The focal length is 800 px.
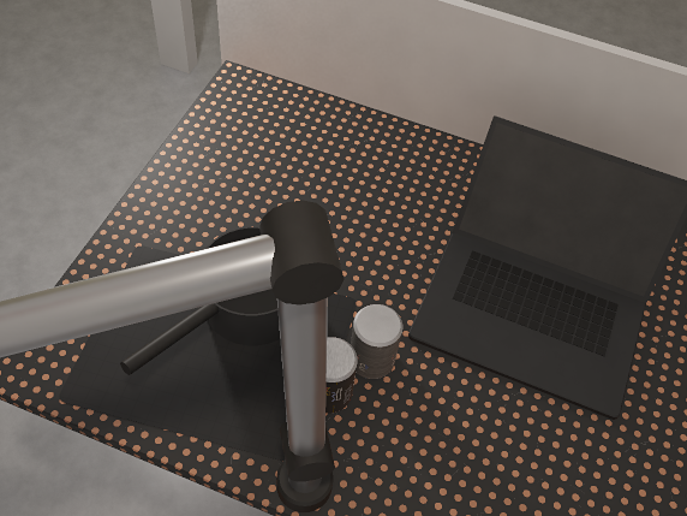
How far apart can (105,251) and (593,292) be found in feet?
2.756

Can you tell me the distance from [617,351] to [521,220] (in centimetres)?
27.2

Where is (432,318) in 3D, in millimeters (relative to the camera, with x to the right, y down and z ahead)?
(148, 99, 1316)

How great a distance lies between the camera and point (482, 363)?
1.271m

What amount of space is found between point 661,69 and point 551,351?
495mm

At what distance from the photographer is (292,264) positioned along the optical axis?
0.643 meters

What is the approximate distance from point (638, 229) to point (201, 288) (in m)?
0.910

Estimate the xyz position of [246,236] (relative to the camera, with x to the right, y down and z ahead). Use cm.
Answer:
(-15.8, -3.5, 131.1)

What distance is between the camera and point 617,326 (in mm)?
1329

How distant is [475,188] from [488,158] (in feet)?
0.187

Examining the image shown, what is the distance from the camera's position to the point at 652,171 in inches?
51.21

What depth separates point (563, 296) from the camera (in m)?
1.357

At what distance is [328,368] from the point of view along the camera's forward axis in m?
1.137

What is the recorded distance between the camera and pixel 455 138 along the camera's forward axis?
157.9 centimetres

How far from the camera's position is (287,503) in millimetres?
1111

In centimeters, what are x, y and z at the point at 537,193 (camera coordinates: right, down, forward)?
(33.2, -11.1, 136.3)

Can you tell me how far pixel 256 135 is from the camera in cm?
155.0

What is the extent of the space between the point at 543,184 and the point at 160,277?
0.863 metres
